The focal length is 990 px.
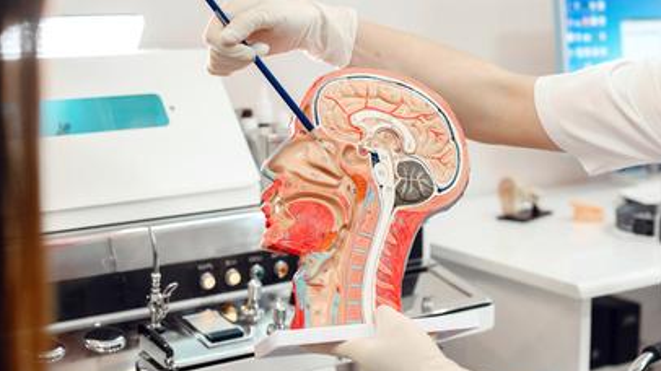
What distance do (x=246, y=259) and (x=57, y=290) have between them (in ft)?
0.94

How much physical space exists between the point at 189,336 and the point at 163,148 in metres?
0.30

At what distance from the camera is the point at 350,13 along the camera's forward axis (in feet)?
4.74

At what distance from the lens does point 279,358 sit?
1.50 metres

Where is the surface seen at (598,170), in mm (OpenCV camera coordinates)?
(401, -23, 1447)

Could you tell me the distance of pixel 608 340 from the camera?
2.28 metres

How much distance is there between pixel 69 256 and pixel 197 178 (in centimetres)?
22

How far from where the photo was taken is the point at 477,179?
253cm

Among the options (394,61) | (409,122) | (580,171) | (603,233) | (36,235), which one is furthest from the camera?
(580,171)

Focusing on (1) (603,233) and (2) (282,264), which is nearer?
(2) (282,264)

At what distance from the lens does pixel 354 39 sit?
56.5 inches

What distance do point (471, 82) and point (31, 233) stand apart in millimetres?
912

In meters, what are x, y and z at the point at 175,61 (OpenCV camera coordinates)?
(-0.26, -0.21, 1.68)

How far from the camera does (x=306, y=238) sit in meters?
1.19

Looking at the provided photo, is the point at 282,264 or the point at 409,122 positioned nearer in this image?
the point at 409,122

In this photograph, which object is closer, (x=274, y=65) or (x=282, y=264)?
(x=282, y=264)

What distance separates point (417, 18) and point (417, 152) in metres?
1.23

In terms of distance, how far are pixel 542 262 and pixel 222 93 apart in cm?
70

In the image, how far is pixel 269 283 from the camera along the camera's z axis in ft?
5.32

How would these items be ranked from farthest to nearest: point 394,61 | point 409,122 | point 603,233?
point 603,233 > point 394,61 > point 409,122

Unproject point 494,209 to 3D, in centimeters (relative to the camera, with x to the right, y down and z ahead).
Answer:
(40, 6, 238)

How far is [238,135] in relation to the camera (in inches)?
64.3

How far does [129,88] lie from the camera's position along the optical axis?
1625 mm
